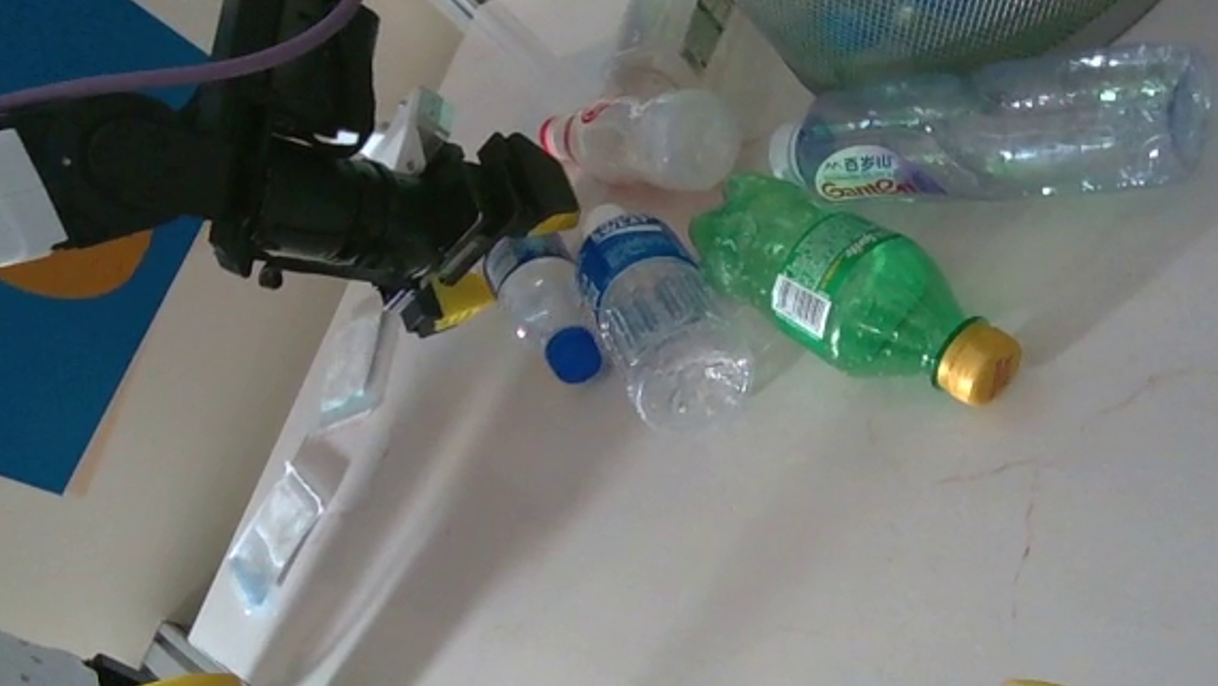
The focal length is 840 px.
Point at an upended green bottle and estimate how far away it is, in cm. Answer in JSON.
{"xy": [851, 289], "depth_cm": 33.7}
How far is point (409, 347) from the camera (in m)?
0.677
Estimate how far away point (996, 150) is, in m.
0.337
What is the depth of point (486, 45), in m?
0.850
